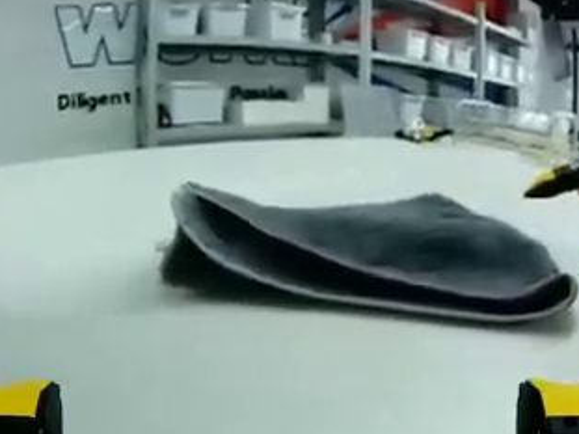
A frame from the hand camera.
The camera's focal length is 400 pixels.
[request] Which sits further from the lens, the point at <32, 190> or the point at <449, 34>?
[reply] the point at <449, 34>
[request] Please compute the straight-line distance between the point at <228, 86> and the point at <10, 416>. Report lengths in inches.
[reply] roughly 120 inches
[request] Please tell me the depth of the point at <10, 416> as seen from the camera. Report lengths in inches.
[reply] roughly 3 inches
[request] Measure how far the point at <162, 336> and the point at <449, 34> are from each other. Report lengths in inches.
[reply] roughly 184 inches
